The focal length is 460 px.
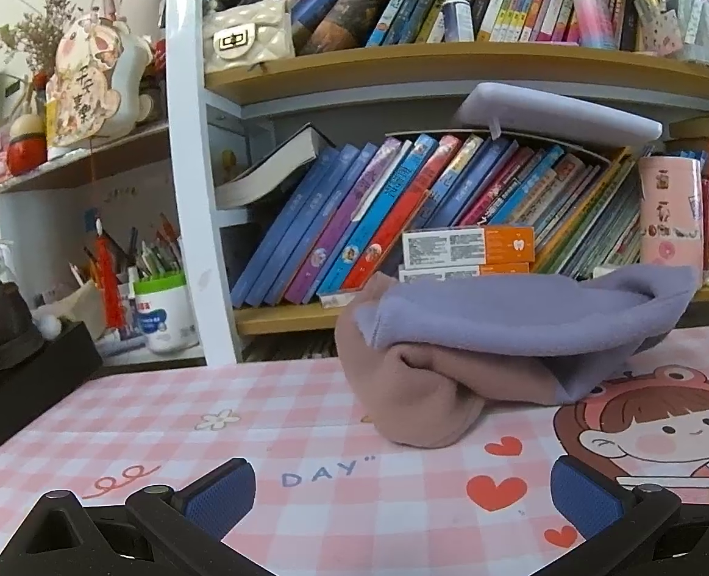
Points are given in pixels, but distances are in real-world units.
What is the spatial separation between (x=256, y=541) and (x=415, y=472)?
0.334 ft

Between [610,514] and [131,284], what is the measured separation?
2.011 ft

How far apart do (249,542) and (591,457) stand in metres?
0.20

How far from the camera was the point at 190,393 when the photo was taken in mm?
425

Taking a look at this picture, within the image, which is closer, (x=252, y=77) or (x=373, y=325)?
(x=373, y=325)

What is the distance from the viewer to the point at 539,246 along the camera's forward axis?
20.26 inches

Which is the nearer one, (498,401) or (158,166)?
(498,401)

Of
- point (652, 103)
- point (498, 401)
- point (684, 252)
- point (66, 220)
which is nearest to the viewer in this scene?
point (498, 401)

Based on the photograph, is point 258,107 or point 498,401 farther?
point 258,107

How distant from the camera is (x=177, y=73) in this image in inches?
17.34

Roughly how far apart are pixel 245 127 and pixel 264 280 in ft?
0.81

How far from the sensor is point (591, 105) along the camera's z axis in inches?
15.29

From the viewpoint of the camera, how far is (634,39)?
1.560 feet

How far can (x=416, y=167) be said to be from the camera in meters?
0.52

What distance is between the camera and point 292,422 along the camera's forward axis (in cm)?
33.9

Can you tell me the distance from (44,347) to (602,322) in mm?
585

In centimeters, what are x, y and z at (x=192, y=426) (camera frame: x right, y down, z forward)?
(-13.8, 11.1, 35.0)

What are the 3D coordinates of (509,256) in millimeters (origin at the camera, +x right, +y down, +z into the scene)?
(166, -37, 473)

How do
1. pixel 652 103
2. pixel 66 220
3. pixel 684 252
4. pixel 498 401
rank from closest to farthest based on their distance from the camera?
1. pixel 498 401
2. pixel 684 252
3. pixel 652 103
4. pixel 66 220

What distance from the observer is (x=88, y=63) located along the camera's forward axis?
442 millimetres

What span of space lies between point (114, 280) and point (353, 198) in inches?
12.60

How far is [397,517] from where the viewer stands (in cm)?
21.2

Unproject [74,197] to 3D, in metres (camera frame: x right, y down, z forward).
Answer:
(-0.561, -0.197, 0.774)
